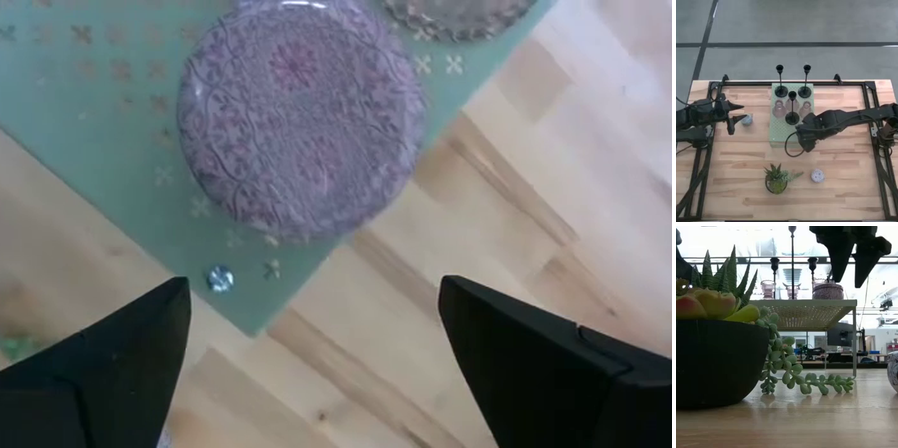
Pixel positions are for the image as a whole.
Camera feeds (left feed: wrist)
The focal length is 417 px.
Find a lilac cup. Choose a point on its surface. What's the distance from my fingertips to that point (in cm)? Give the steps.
Where the fingertips would meet: pixel (325, 299), depth ≈ 10.9 cm
Lilac cup: pixel (297, 116), depth ≈ 10.0 cm
Ahead = object depth − fingertip depth = 10.0 − 10.9 = -0.9 cm
Right of the fingertips ≈ -0.8 cm
Down from the fingertips ≈ -4.5 cm
Total distance = √(ahead² + right² + down²) = √((-0.9)² + (-0.8)² + (-4.5)²) = 4.7 cm
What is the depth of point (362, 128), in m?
0.102
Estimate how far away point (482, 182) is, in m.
0.292
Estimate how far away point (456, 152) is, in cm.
28.8
